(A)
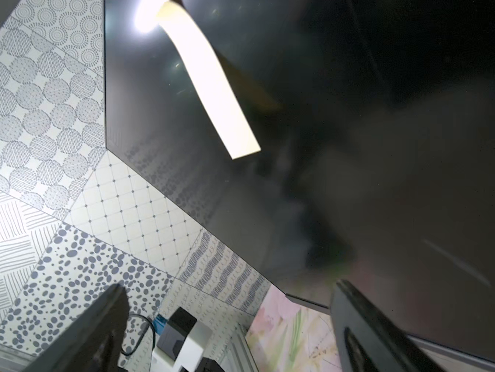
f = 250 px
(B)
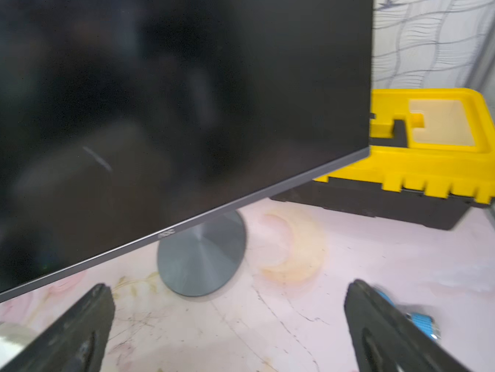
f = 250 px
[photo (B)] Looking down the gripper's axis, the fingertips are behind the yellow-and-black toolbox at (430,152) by 24 centimetres.
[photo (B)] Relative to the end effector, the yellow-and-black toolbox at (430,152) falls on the right.
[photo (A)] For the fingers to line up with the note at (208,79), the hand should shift 1 centimetre left.
